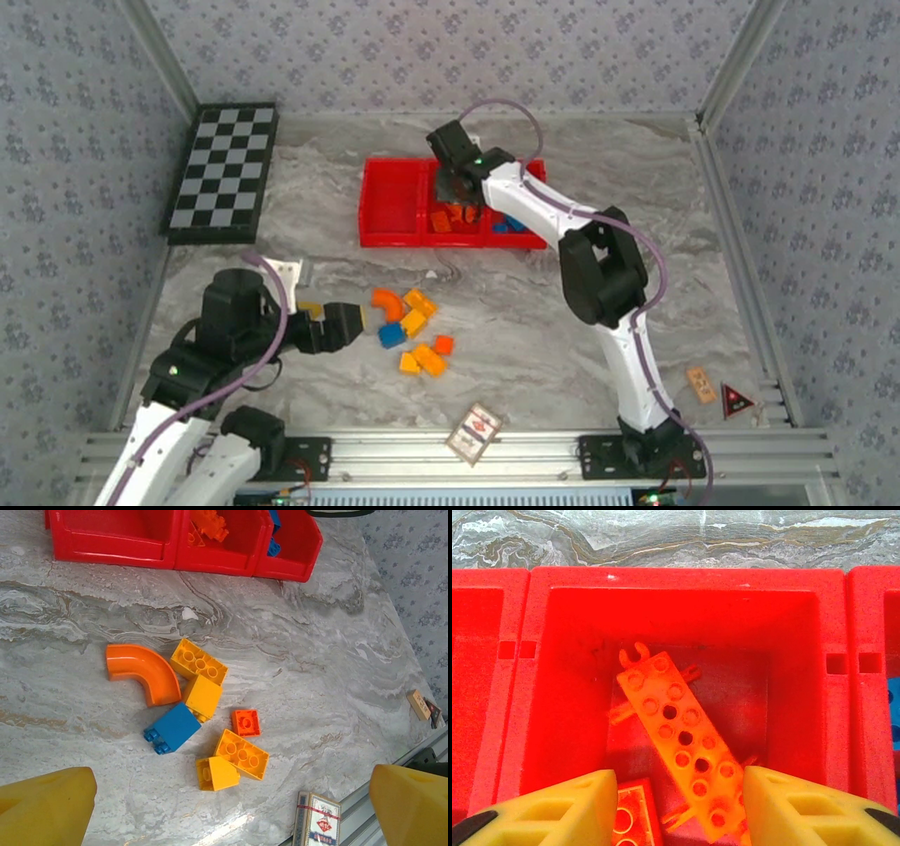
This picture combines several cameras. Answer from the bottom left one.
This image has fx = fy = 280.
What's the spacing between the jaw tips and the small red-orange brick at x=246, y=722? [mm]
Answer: 236
